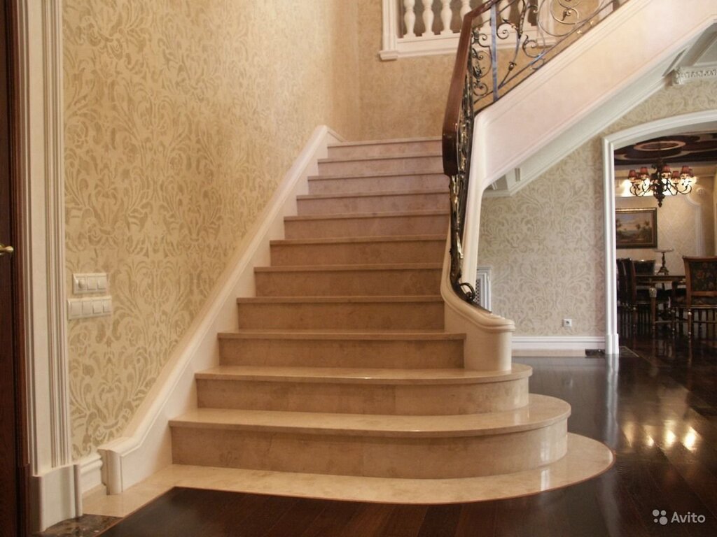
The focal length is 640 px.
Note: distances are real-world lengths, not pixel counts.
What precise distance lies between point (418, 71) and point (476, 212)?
313cm

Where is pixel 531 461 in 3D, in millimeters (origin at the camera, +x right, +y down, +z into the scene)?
(679, 759, 2508)

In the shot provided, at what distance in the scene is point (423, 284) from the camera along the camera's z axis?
3.45 meters

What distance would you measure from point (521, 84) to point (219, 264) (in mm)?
2264

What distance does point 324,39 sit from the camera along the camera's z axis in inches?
208

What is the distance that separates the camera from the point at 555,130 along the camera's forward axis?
4.11 m

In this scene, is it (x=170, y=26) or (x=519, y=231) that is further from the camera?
(x=519, y=231)

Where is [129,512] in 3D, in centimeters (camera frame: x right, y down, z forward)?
(-76, 81, 211)

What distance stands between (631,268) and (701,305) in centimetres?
125

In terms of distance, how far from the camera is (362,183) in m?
4.58

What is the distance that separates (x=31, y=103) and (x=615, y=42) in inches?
140

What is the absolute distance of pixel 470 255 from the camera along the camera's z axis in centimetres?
333

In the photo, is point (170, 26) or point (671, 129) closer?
point (170, 26)

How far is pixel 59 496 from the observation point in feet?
6.66

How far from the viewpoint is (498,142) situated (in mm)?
4105

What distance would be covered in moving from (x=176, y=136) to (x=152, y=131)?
0.64ft

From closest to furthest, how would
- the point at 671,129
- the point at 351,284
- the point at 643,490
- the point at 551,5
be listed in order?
the point at 643,490 < the point at 351,284 < the point at 551,5 < the point at 671,129

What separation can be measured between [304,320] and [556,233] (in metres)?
3.70

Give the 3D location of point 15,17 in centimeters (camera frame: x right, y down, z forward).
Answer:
(-106, -78, 197)

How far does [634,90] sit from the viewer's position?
542cm

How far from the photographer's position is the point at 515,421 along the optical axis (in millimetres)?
2496

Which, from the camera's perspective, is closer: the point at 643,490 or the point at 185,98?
the point at 643,490

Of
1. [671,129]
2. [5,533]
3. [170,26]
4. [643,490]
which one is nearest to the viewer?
[5,533]
